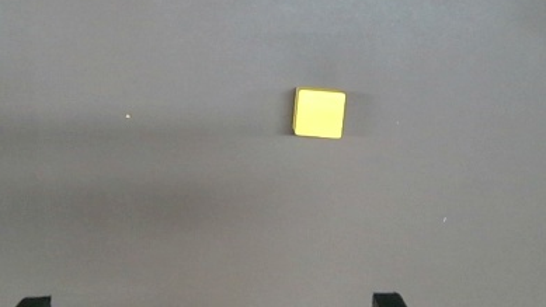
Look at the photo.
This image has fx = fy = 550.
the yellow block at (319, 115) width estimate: 5 centimeters
